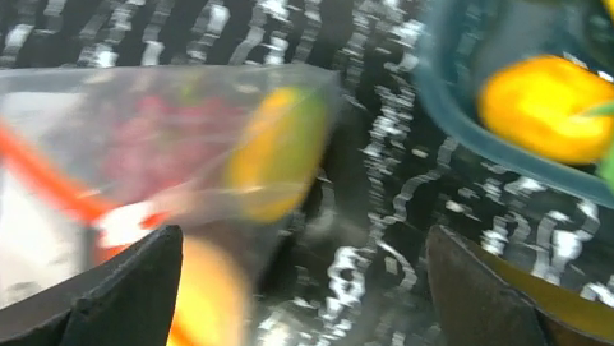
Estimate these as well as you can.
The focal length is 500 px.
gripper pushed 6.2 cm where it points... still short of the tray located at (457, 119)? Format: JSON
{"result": true}

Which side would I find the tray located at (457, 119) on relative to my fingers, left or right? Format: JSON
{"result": "right"}

